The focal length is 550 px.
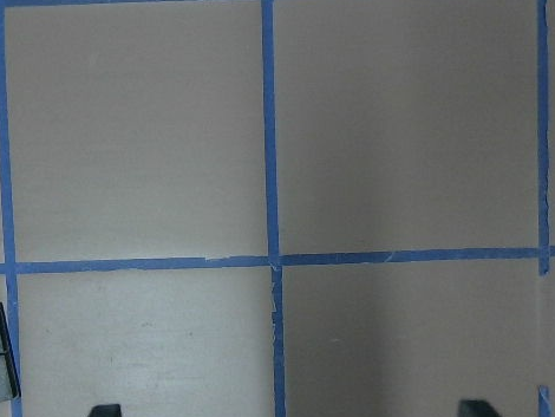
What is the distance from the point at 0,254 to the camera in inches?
19.00

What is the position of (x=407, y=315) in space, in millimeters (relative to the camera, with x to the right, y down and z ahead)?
(118, 98, 504)

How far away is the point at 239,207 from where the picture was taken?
494mm

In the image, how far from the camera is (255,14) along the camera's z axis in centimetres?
49.2

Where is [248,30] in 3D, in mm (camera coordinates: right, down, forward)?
(-26, -159, 492)

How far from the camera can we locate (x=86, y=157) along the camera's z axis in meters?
0.486

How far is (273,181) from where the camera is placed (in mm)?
495

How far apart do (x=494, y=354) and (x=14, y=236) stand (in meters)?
0.449

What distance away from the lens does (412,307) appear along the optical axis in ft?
1.653

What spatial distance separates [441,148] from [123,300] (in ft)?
1.044

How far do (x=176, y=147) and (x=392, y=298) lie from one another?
0.783 ft

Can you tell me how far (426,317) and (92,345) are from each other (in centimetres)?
30.5

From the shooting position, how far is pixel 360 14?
497mm

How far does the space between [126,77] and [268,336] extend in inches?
10.49

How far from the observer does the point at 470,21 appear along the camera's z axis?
1.647ft

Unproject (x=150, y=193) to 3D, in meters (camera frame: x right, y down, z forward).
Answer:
(-0.115, -0.014, 0.489)

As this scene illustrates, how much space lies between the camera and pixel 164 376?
19.40 inches

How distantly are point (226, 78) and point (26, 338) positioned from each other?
298 millimetres
